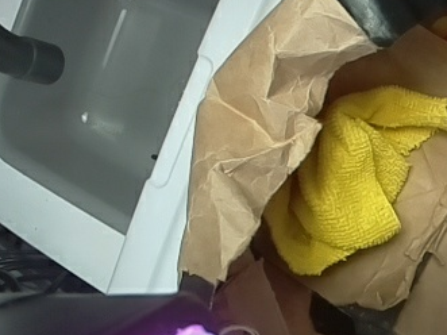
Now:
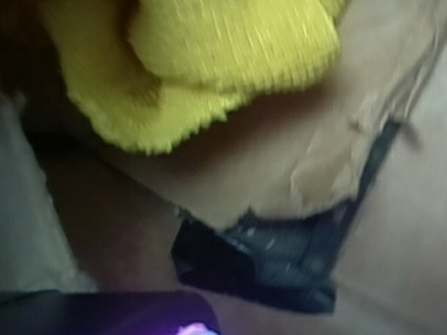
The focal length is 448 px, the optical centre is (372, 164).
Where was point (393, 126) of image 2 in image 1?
[428, 254]
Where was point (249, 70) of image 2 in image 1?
[358, 242]
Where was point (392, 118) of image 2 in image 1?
[427, 251]
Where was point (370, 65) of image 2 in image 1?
[417, 219]
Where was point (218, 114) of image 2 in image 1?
[342, 258]
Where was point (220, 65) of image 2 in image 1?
[346, 240]
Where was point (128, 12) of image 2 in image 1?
[299, 205]
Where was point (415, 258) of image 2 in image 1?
[440, 324]
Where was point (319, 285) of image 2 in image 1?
out of view
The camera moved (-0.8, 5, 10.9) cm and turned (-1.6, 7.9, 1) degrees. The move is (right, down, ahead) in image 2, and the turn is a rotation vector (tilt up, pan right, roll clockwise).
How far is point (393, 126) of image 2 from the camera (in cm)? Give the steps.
In image 1: (428, 254)
Lens distortion: small
With the camera's turn undone = (428, 254) rotated by (1.6, -7.9, -1) degrees = (367, 240)
Parallax in y = 240 - 126 = 114 px
Pixels from centre = 240 - 164 = 76 px
Depth = (focal length * move down - pixels from centre * move ahead) / parallax = (448 * 5 - 76 * 10.9) / 114 = (2240 - 828.4) / 114 = 1411.6 / 114 = 12.4 cm
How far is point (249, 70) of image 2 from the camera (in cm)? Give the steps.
In image 1: (358, 242)
Lens distortion: small
With the camera's turn undone = (358, 242) rotated by (1.6, -7.9, -1) degrees = (297, 231)
Parallax in y = 231 - 70 = 161 px
Pixels from centre = 231 - 164 = 67 px
Depth = (focal length * move down - pixels from centre * move ahead) / parallax = (448 * 5 - 67 * 10.9) / 161 = (2240 - 730.3) / 161 = 1509.7 / 161 = 9.4 cm
